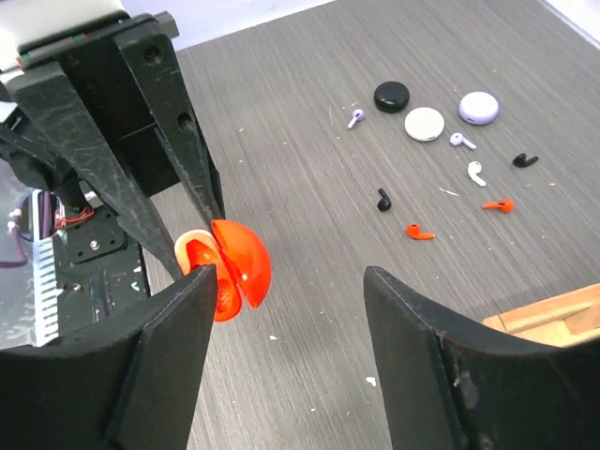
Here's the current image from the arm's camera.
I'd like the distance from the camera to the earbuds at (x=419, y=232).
0.421 meters
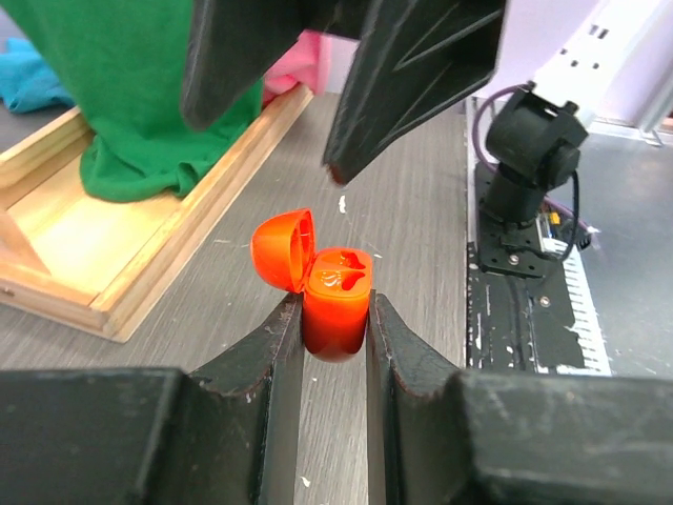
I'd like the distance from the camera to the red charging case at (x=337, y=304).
0.118 meters
